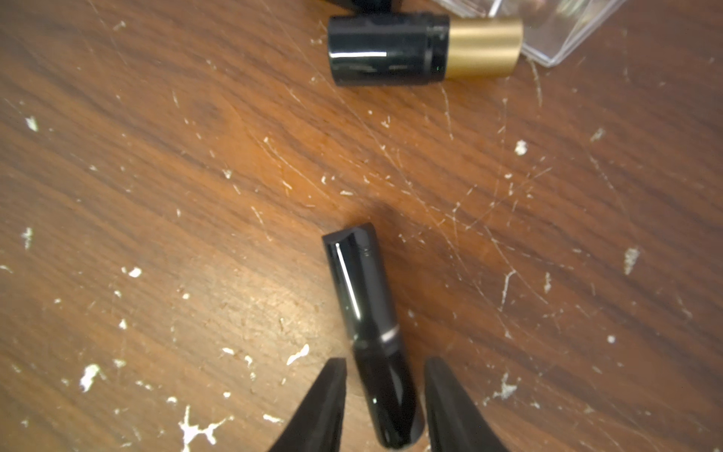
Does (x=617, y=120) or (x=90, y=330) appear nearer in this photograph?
(x=617, y=120)

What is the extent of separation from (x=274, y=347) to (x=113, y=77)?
0.465 feet

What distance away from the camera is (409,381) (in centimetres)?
9.0

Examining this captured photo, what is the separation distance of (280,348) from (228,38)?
135 millimetres

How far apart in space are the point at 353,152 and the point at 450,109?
4.5 cm

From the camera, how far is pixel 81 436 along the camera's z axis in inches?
4.93

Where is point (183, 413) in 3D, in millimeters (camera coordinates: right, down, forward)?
(-92, 84, 121)

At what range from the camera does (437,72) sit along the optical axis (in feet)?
0.306

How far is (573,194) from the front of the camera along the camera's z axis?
0.346 ft

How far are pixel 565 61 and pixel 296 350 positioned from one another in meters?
0.164

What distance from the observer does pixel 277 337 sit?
11.6 cm

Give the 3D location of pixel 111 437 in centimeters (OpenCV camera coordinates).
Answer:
(-12.9, 9.7, 12.4)

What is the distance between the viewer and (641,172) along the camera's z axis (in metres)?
0.103

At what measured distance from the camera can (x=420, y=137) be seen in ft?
0.358

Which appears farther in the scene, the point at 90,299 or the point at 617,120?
the point at 90,299

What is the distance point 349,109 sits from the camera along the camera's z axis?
0.365 ft
